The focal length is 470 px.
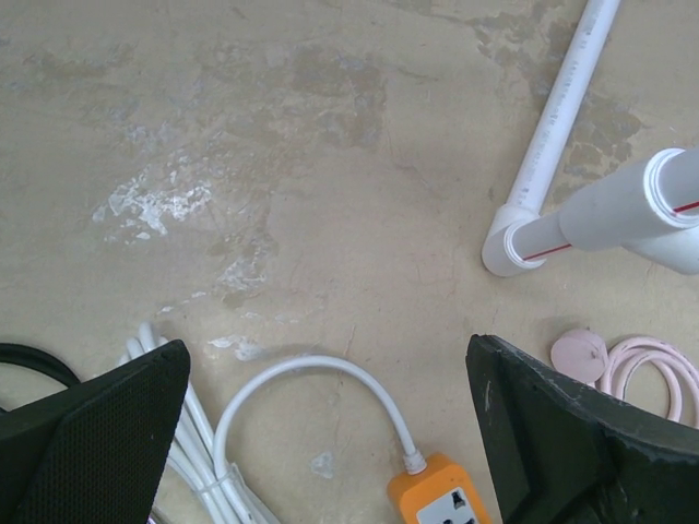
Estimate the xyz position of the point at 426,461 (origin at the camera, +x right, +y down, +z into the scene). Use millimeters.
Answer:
(52, 135, 315)

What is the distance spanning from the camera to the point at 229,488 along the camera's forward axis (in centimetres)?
26.9

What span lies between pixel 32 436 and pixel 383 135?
0.32 meters

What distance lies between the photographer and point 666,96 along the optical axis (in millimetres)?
404

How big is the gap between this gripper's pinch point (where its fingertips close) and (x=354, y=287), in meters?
0.19

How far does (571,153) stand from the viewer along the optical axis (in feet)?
1.25

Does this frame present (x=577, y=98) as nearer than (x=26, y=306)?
No

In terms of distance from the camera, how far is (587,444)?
0.08 metres

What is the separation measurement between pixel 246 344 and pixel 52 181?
0.559ft

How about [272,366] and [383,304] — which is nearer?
[272,366]

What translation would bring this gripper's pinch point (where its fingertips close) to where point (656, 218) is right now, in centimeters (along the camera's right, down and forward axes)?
(12.7, -4.3, 3.4)

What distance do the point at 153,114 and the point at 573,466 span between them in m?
0.34

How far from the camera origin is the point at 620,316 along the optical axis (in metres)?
0.36

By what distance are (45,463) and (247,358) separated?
24.7 cm

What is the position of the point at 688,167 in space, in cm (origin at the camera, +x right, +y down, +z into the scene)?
(12.5, -3.5, 16.8)

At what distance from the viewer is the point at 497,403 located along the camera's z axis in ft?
0.40

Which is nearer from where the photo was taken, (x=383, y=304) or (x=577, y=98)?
(x=383, y=304)

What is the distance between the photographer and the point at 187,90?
13.50 inches

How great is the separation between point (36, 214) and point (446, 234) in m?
0.28

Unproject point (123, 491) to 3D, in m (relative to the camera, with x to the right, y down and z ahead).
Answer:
(-0.049, 0.049, 0.101)

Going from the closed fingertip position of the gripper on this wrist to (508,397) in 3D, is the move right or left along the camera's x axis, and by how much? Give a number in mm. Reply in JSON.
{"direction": "right", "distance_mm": 45}

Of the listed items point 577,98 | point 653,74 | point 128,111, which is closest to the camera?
point 128,111

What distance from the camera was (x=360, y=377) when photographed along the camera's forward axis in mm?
317

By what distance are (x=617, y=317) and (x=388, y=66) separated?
267mm

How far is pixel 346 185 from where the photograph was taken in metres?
0.35

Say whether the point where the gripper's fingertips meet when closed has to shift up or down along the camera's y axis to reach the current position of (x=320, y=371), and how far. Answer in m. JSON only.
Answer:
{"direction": "down", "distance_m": 0.050}

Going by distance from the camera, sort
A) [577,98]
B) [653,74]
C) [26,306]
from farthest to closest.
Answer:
[653,74]
[577,98]
[26,306]
